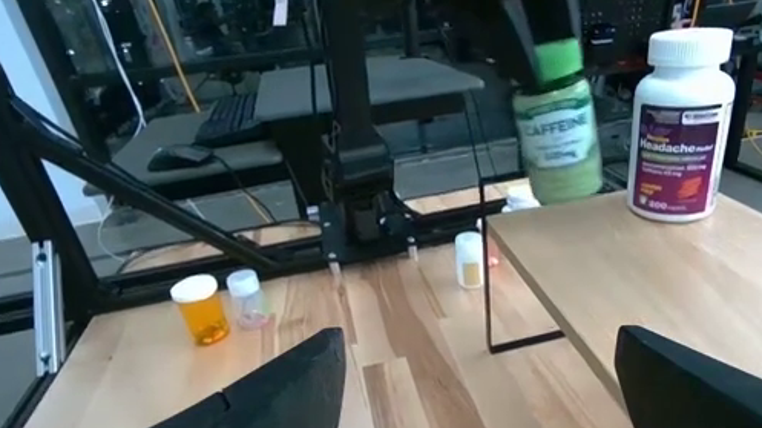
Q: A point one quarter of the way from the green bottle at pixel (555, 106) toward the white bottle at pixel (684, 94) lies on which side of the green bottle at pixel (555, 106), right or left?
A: Right.
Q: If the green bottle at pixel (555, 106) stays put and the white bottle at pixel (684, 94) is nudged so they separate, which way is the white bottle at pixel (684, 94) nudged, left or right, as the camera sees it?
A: Right.
